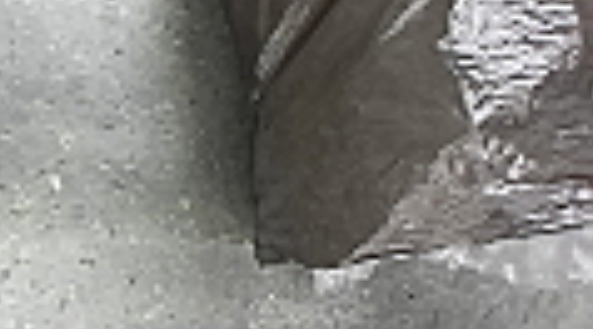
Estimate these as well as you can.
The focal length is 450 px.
> Compute the depth of the spot at pixel (52, 82) in camera coordinates. Round it. Spell it out.
thirty-one centimetres
> Range to the spot at pixel (450, 37)? Round it. Spell it out.
twenty-one centimetres
> How far does the spot at pixel (196, 201) lie from the point of view of this shot? Round it. Spell it out.
thirty-seven centimetres
